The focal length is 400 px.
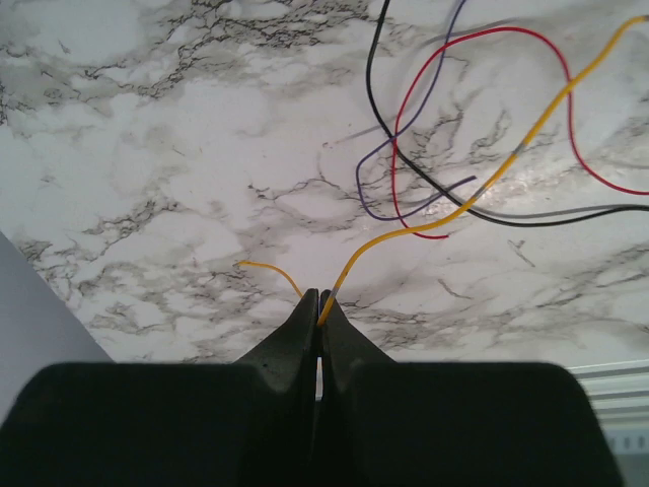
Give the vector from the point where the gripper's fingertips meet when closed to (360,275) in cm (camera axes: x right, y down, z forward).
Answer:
(3.4, 0.6, 15.8)

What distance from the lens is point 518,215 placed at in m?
0.259

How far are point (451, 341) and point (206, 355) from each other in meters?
0.234

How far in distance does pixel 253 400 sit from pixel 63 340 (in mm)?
483

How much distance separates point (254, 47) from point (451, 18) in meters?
0.111

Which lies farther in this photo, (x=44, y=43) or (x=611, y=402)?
(x=611, y=402)

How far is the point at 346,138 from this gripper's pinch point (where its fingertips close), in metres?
0.134

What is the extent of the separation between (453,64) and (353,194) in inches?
3.90

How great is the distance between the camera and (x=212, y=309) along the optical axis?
1.169 feet

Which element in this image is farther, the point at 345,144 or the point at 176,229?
the point at 176,229

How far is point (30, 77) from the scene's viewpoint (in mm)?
265

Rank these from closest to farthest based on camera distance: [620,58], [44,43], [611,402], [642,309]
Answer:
[620,58]
[44,43]
[642,309]
[611,402]

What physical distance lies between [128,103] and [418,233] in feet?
0.708

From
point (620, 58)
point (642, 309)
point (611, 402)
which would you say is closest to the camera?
point (620, 58)

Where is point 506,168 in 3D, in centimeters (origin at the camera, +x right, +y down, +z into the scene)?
(11.3, -4.7, 24.4)

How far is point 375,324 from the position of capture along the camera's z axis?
331mm

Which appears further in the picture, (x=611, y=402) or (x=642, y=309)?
(x=611, y=402)

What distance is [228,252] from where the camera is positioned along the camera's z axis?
0.317 meters

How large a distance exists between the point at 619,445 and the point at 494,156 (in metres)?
0.314

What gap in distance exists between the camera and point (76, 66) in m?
0.256

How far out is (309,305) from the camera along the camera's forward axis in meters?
0.122

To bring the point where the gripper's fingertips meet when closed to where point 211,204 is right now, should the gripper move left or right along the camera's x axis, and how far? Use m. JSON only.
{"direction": "left", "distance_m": 0.078}

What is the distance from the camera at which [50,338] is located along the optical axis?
411mm

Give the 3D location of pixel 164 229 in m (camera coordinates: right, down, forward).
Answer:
(-0.127, -0.012, 0.317)

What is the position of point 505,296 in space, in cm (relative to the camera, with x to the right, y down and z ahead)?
(13.5, 3.9, 29.4)

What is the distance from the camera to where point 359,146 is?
253 millimetres

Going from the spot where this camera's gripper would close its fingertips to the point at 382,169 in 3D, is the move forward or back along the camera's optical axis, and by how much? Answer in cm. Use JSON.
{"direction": "forward", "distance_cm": 10.9}
